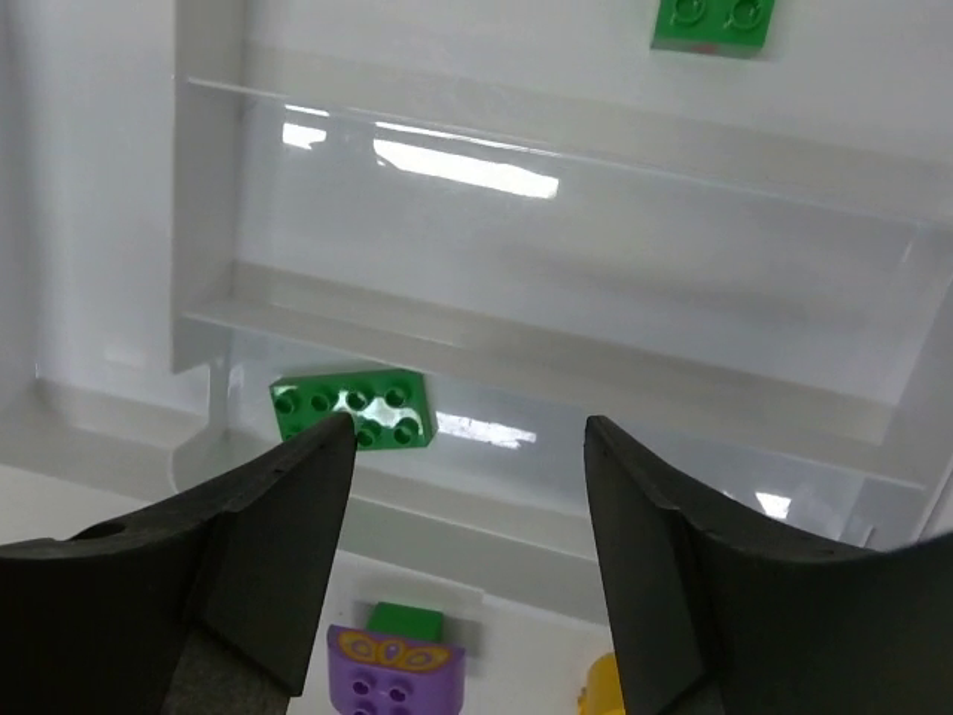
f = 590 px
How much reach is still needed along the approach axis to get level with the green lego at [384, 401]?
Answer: about 52 millimeters
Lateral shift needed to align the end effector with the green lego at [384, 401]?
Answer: 36 millimeters left
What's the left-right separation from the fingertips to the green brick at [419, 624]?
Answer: 26 millimeters left
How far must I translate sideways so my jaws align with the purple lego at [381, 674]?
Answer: 39 millimeters left
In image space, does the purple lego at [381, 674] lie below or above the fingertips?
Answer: below
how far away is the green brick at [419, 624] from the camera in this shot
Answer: about 267 millimeters
